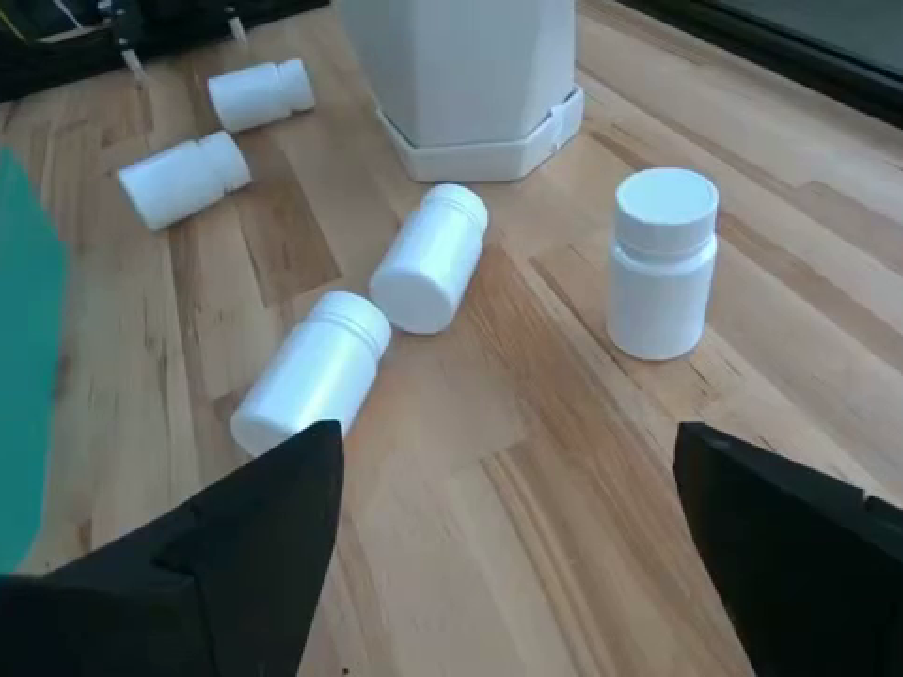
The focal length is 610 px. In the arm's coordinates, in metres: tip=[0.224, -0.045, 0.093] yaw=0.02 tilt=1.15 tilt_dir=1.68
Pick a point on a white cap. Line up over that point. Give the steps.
White cap: at (665, 196)
Spot straight below the gripper: (560, 650)
Gap right in the picture ≈ 0.057 m
Gap up in the picture ≈ 0.127 m
Picture right, in the arm's axes = (cos(yaw), sin(yaw)) = (cos(0.02), sin(0.02)) = (1.000, 0.020)
Picture up, in the arm's axes = (-sin(yaw), cos(yaw)) = (-0.020, 1.000)
Move = gap right × picture right + gap up × picture up = 0.057 × (1.000, 0.020) + 0.127 × (-0.020, 1.000) = (0.054, 0.128) m
Goal = tip + move = (0.224, -0.045) + (0.054, 0.128) = (0.278, 0.083) m
Length of the move = √(0.054² + 0.128²) = 0.139 m
Lined up before the move (within 0.02 m)? 0.139 ≥ 0.02, so no
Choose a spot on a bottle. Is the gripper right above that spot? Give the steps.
Bottle: at (665, 241)
Spot straight below the gripper: (560, 650)
Gap right in the picture ≈ 0.053 m
Gap up in the picture ≈ 0.110 m
Picture right, in the arm's axes = (cos(yaw), sin(yaw)) = (cos(0.02), sin(0.02)) = (1.000, 0.020)
Picture up, in the arm's axes = (-sin(yaw), cos(yaw)) = (-0.020, 1.000)
Move = gap right × picture right + gap up × picture up = 0.053 × (1.000, 0.020) + 0.110 × (-0.020, 1.000) = (0.051, 0.111) m
Goal = tip + move = (0.224, -0.045) + (0.051, 0.111) = (0.275, 0.066) m
Length of the move = √(0.051² + 0.111²) = 0.122 m
Lined up (within 0.02 m)? 0.122 ≥ 0.02, so no
